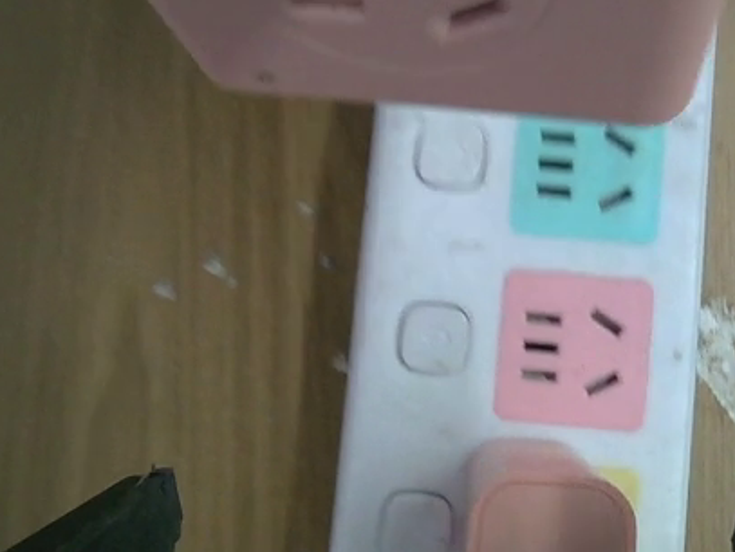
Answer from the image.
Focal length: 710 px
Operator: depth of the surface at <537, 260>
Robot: Close to 15.7 centimetres.
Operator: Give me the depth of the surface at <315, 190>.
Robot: Maybe 19.5 centimetres.
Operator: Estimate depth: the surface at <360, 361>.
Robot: Maybe 16.0 centimetres.
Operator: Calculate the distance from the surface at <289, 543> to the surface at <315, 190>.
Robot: 9.3 centimetres or so.
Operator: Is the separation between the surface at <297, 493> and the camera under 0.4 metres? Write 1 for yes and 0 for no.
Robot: 1
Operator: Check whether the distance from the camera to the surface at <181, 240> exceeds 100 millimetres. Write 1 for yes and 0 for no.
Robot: 1
